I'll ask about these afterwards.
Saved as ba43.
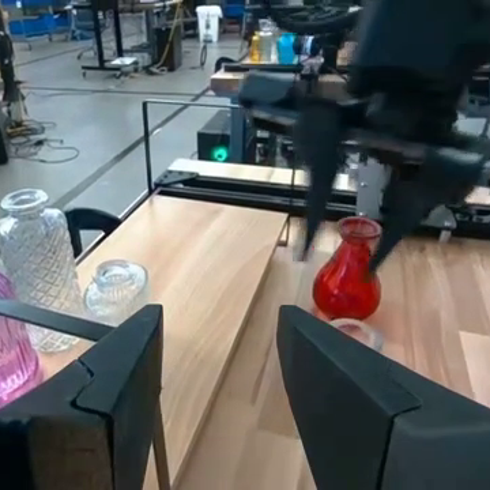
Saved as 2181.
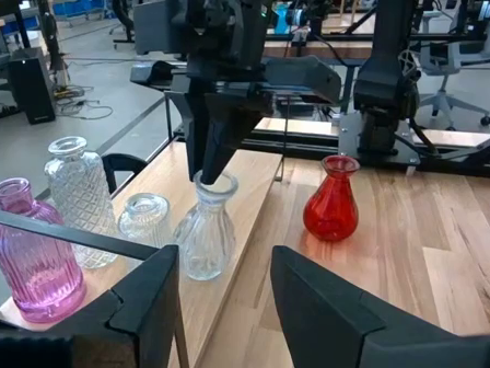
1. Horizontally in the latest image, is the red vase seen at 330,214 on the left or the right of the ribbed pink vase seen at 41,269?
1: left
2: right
2: right
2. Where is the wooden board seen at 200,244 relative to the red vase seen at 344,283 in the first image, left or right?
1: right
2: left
2: left
